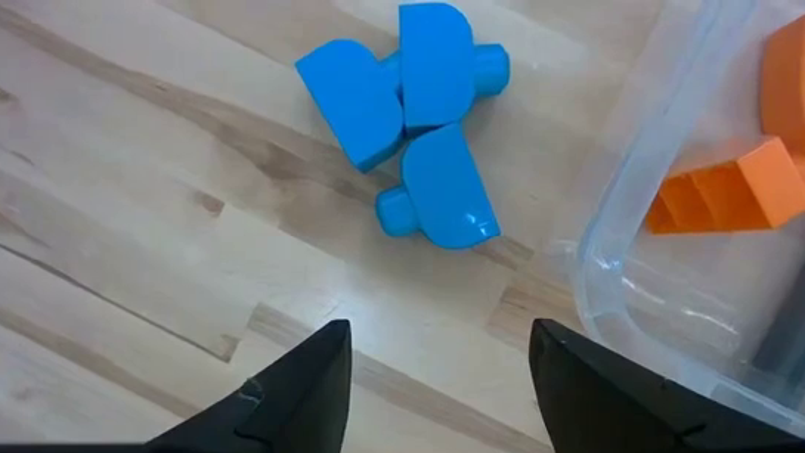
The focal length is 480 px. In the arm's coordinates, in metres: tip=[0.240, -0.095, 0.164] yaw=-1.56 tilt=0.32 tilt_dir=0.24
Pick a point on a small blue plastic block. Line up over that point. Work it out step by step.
Small blue plastic block: pixel (440, 205)
Going straight down, the gripper lands at: (447, 280)
Gap right in the image ~ -0.005 m
Gap up in the image ~ 0.042 m
Image right, in the arm's axes = (cos(yaw), sin(yaw)) = (cos(-1.56), sin(-1.56)) = (0.011, -1.000)
Image up, in the arm's axes = (-sin(yaw), cos(yaw)) = (1.000, 0.011)
Move = gap right * image right + gap up * image up = -0.005 * (0.011, -1.000) + 0.042 * (1.000, 0.011) = (0.042, 0.005) m
New position = tip + move = (0.240, -0.095) + (0.042, 0.005) = (0.282, -0.090) m
Distance to move = sqrt(0.042**2 + 0.005**2) = 0.042 m
Lined up to begin with (within 0.02 m)? 0.042 >= 0.02, so no
